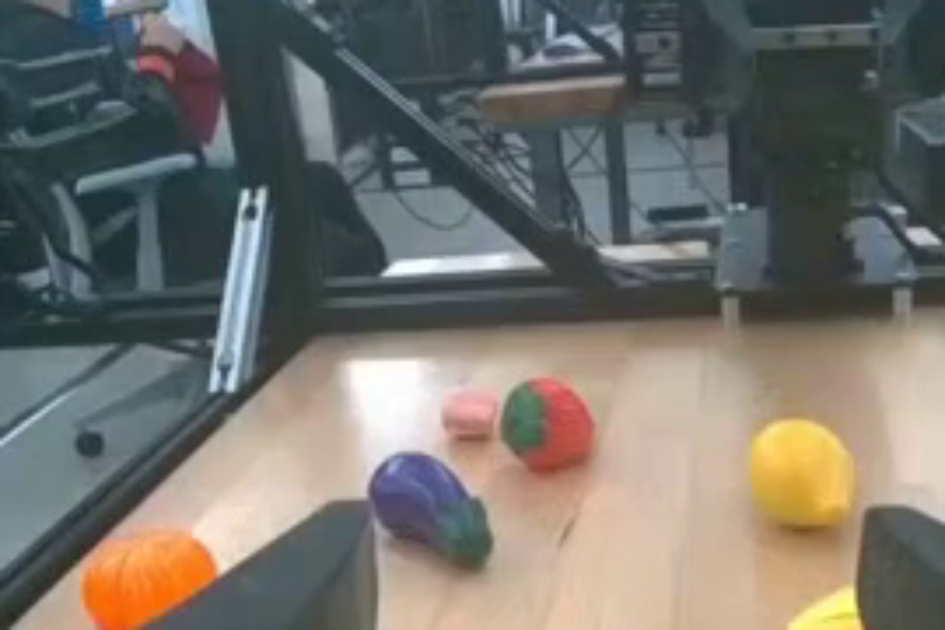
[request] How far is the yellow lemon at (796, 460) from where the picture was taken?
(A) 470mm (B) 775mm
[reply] A
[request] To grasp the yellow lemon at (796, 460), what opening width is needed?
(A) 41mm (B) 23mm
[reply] A
